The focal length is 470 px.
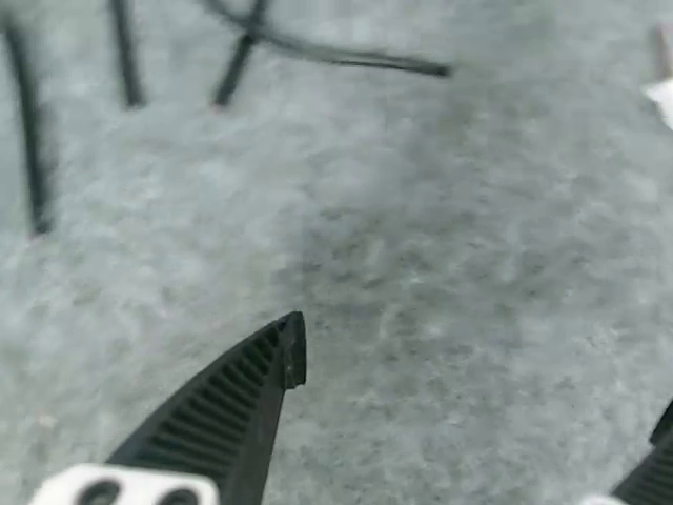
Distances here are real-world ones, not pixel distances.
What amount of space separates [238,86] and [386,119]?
0.148ft

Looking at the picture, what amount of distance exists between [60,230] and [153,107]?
45mm

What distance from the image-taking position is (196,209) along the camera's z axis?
140 mm

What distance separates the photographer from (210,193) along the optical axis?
0.141 meters

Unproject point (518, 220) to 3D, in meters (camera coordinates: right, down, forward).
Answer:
(0.053, -0.010, 0.146)

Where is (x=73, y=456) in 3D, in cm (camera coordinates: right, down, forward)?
(-8.0, 5.9, 13.9)

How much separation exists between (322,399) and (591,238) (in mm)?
97

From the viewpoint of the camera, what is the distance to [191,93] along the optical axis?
14.0 centimetres

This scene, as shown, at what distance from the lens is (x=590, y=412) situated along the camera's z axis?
0.148m

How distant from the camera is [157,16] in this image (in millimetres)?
140

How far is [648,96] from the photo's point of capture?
149 mm

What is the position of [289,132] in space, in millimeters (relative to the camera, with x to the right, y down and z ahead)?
(-17, -36, 142)

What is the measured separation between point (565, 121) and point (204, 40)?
112mm

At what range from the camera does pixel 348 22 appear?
143mm

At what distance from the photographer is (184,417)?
8.9cm

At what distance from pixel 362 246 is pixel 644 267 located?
3.49 inches

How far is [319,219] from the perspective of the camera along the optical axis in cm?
14.3

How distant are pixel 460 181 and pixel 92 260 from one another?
11.2 centimetres
